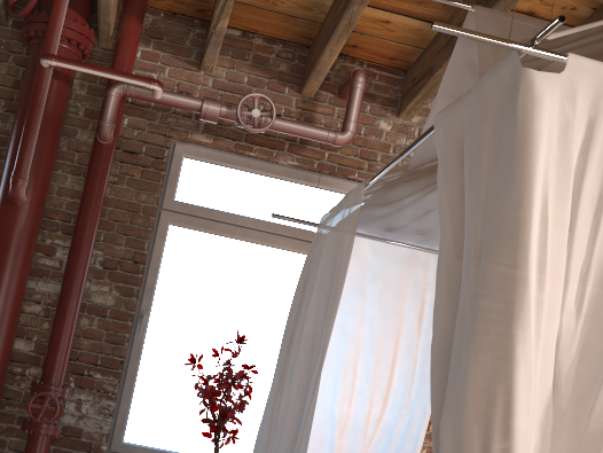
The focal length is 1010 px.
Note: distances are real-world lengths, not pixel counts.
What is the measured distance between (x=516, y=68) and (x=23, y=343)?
3.74 metres

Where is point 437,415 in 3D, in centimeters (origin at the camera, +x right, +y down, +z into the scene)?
(33, 46, 244)

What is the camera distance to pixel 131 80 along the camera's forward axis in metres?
5.14

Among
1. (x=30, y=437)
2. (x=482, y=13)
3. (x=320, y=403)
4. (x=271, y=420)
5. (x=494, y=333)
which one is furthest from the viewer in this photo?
(x=30, y=437)

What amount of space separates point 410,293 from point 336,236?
0.67m

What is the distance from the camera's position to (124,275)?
217 inches

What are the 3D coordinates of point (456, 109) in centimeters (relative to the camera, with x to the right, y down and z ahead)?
(40, -30, 271)

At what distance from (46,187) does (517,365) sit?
369cm

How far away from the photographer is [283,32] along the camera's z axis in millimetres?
5813

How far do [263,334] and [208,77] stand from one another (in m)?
1.49

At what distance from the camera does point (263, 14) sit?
564 centimetres

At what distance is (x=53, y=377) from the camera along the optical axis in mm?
5115

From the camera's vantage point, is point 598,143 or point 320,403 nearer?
point 598,143

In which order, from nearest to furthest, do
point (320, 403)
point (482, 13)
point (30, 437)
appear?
point (482, 13), point (320, 403), point (30, 437)

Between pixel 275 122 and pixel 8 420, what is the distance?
2124mm

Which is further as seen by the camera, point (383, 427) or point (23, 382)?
point (23, 382)

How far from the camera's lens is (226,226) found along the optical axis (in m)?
5.75

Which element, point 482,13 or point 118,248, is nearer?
point 482,13

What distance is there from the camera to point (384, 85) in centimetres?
600

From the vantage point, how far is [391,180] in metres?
3.89

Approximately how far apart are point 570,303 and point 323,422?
2.22 meters

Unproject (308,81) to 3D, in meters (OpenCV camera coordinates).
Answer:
(0.03, -0.79, 5.69)

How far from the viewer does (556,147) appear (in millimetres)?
2251
